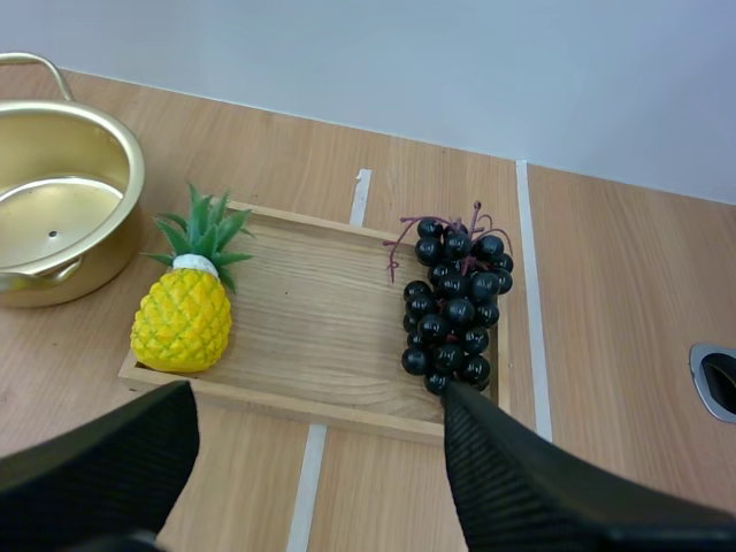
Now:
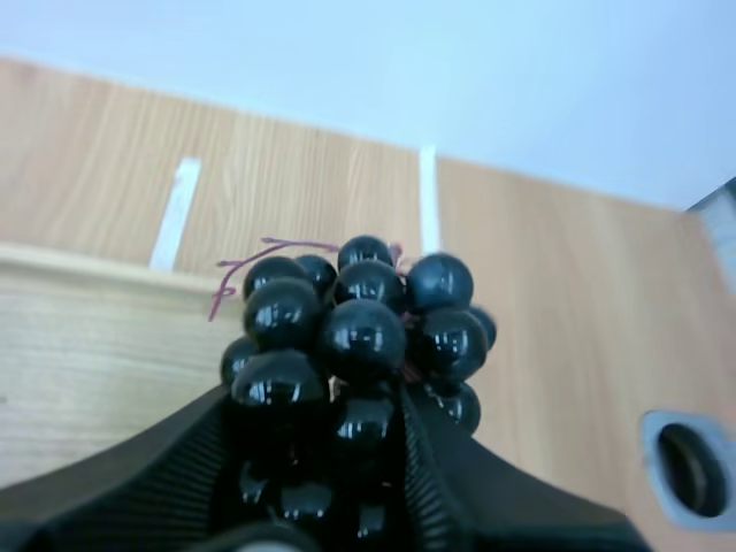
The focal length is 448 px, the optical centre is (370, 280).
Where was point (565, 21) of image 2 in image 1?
[621, 68]
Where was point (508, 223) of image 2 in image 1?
[583, 211]
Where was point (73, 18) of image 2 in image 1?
[301, 84]
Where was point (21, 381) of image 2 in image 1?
[292, 284]
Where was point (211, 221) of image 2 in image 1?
[381, 204]
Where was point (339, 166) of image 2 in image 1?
[460, 171]
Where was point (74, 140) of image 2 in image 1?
[297, 156]
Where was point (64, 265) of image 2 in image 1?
[312, 222]
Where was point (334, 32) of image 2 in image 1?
[462, 83]
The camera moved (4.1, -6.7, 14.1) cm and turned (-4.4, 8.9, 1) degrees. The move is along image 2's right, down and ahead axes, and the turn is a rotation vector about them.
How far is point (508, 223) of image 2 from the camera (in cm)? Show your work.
Match in image 1: (583, 211)
Lens distortion: small
Corrected for the turn = (583, 211) rotated by (4.4, -8.9, -1) degrees = (504, 177)
Parallax in y = 177 - 223 = -46 px
Pixels from centre = 177 - 280 = -103 px
Depth = (focal length * move down - pixels from centre * move ahead) / parallax = (448 * (-6.7) - (-103) * 14.1) / (-46) = (-3001.6 - (-1452.3)) / (-46) = -1549.3 / (-46) = 33.7 cm
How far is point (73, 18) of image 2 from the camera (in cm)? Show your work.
Match in image 1: (301, 84)
Lens distortion: small
Corrected for the turn = (301, 84) rotated by (4.4, -8.9, -1) degrees = (219, 35)
Parallax in x = 219 - 73 = 146 px
Pixels from centre = 219 - 370 = -151 px
Depth = (focal length * move right - pixels from centre * move ahead) / parallax = (448 * 4.1 - (-151) * 14.1) / 146 = (1836.8 - (-2129.1)) / 146 = 3965.9 / 146 = 27.2 cm
